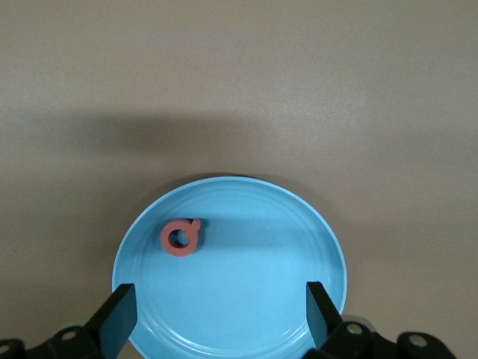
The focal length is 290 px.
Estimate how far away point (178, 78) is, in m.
0.232
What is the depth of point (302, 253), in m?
0.255
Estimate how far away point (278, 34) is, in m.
0.228
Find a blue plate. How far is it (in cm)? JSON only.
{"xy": [229, 299], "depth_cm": 26.4}
